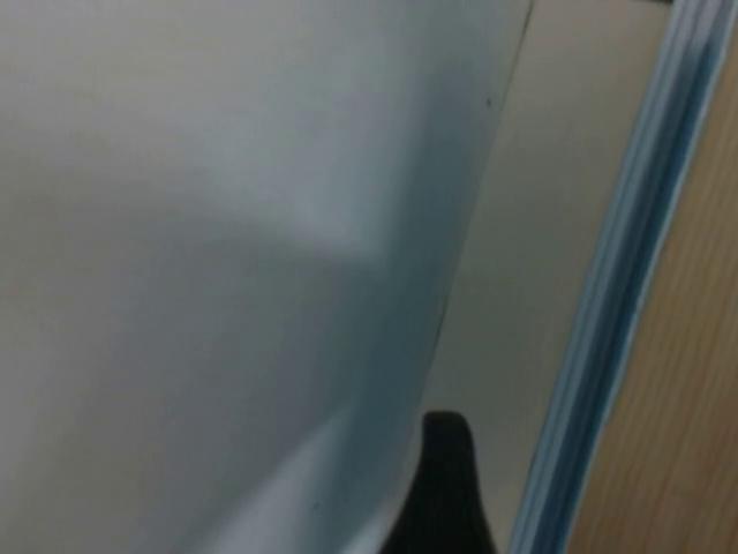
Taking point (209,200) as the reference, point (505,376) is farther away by 0.085 m.
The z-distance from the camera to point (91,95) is 0.074 m.
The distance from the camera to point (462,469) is 0.090 m.
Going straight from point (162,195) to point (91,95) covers 0.016 m.
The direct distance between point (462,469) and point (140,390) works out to 0.043 m.
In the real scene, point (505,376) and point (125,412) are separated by 0.114 m, point to point.
